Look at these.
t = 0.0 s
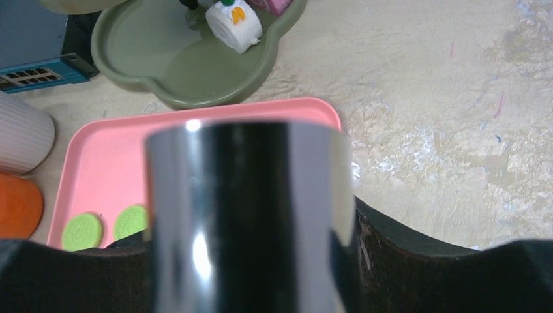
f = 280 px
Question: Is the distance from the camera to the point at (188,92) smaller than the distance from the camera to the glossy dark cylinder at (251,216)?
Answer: nope

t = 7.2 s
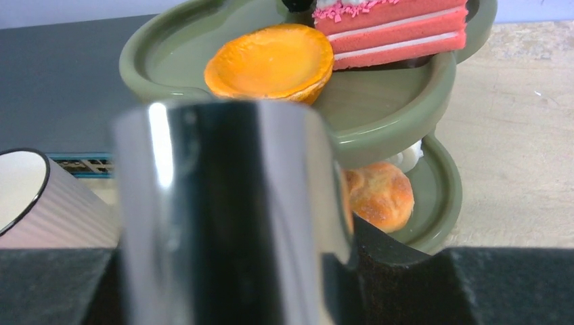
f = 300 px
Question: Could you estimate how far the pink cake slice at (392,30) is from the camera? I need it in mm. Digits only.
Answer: 140

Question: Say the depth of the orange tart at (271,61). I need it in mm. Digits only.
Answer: 148

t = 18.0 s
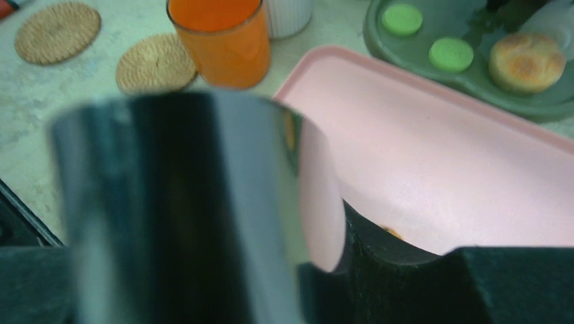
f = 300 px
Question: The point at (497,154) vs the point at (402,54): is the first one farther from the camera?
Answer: nope

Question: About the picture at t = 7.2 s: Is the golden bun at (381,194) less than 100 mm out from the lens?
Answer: nope

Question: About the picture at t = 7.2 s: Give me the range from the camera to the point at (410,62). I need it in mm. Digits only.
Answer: 155

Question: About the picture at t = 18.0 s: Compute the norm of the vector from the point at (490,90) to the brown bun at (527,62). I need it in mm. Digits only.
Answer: 36

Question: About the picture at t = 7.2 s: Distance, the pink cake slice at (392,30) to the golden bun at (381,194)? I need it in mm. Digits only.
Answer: 122

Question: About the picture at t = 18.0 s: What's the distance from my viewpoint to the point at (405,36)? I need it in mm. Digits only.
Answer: 330

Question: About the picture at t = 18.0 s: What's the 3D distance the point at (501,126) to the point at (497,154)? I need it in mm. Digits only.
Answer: 32

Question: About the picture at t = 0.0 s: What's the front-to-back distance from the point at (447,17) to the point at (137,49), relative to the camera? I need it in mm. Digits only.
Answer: 58

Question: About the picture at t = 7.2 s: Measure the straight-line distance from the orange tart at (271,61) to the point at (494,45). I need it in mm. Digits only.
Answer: 362

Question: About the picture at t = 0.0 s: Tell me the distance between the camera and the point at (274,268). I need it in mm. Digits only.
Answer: 75

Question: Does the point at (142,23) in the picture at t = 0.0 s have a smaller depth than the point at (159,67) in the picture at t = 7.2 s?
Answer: nope

